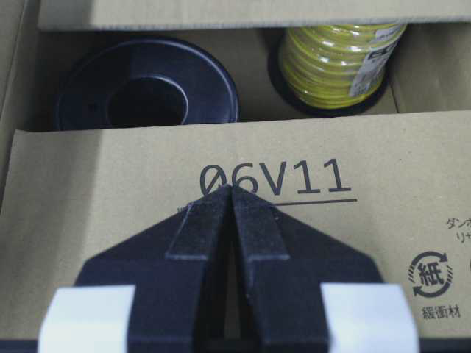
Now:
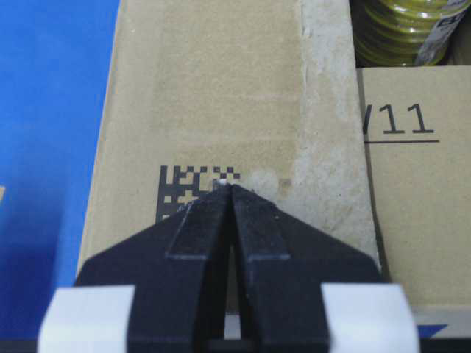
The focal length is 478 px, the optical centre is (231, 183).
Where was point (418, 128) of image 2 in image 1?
[334, 186]
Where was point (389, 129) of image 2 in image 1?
[304, 188]
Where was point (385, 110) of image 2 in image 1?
[300, 167]
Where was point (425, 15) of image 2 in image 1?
[354, 49]
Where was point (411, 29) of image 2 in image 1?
[342, 62]
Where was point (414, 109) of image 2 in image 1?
[331, 165]
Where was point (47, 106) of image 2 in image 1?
out of view
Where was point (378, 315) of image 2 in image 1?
on the gripper
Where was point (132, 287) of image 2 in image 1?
on the gripper
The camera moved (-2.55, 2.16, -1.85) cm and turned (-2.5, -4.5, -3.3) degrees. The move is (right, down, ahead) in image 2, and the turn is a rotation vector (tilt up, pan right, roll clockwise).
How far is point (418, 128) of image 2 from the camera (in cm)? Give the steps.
In image 1: (334, 186)
Lens distortion: small
Without the rotation = (334, 186) rotated by (2.5, 4.5, 3.3) degrees = (374, 172)
Shift in x = 374 - 418 = -44 px
Pixels from centre = 374 - 231 = 143 px
Depth = (focal length · move right - pixels from centre · move ahead) / shift = (478 · (-2.55) - 143 · (-1.85)) / (-44) = (-1218.9 - (-264.55)) / (-44) = -954.35 / (-44) = 21.7 cm
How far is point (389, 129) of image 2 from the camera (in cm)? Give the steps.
In image 1: (304, 188)
Lens distortion: small
Without the rotation = (304, 188) rotated by (2.5, 4.5, 3.3) degrees = (343, 172)
Shift in x = 343 - 389 = -46 px
Pixels from centre = 343 - 231 = 112 px
Depth = (focal length · move right - pixels from centre · move ahead) / shift = (478 · (-2.55) - 112 · (-1.85)) / (-46) = (-1218.9 - (-207.2)) / (-46) = -1011.7 / (-46) = 22.0 cm
